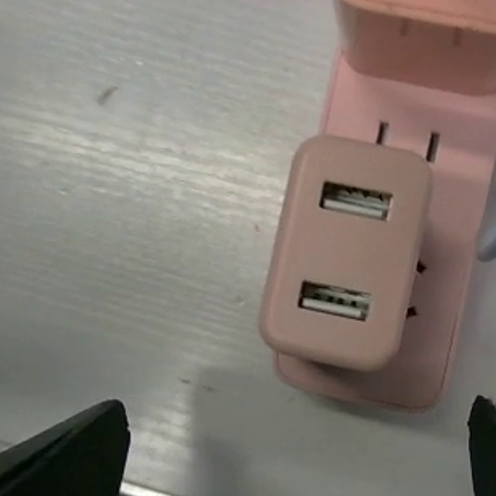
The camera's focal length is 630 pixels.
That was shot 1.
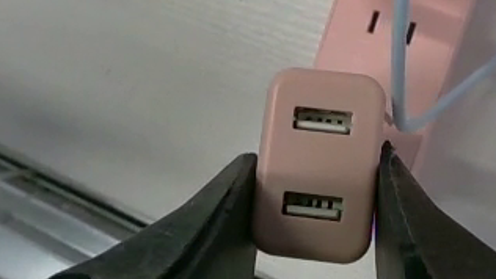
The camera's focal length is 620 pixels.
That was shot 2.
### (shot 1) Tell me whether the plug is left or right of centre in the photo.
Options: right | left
right

